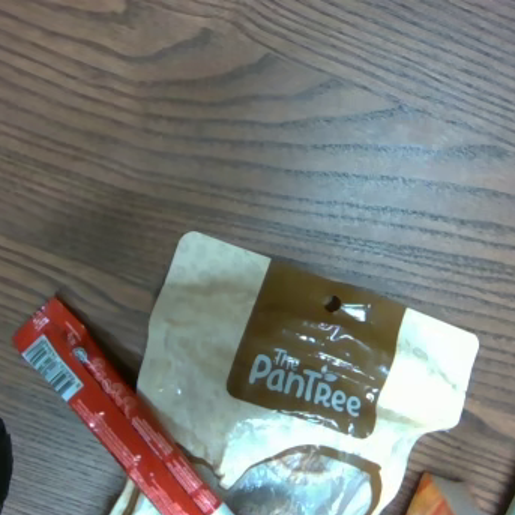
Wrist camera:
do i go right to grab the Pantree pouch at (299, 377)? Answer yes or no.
yes
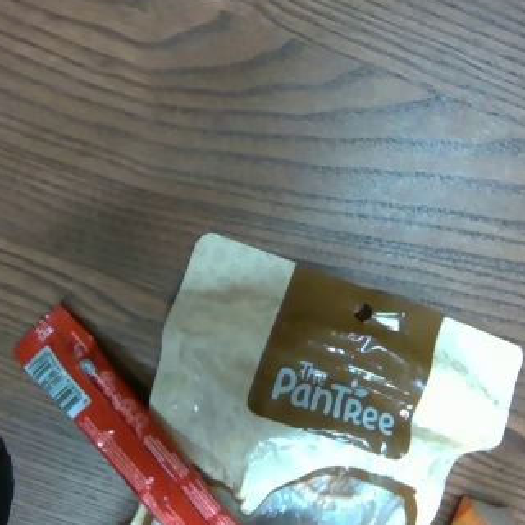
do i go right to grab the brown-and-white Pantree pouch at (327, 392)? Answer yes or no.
yes
